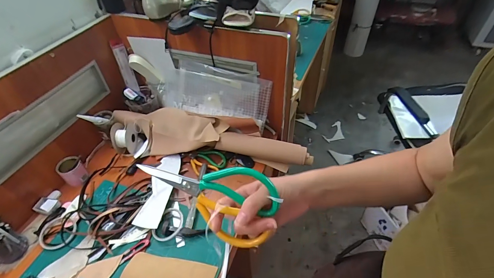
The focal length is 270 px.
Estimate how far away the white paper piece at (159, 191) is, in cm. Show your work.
Edges: (176, 154), (143, 228)
Real size: about 23.6 cm
Apparent size = sqrt((176 - 143)^2 + (228 - 154)^2) = 81 px
Distance = focal length * real size / apparent size = 270 * 23.6 / 81 = 78.7 cm
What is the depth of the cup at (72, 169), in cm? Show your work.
Edges: (60, 160), (83, 183)
Real size: about 9.8 cm
Apparent size = sqrt((83 - 60)^2 + (183 - 160)^2) = 33 px
Distance = focal length * real size / apparent size = 270 * 9.8 / 33 = 80.2 cm
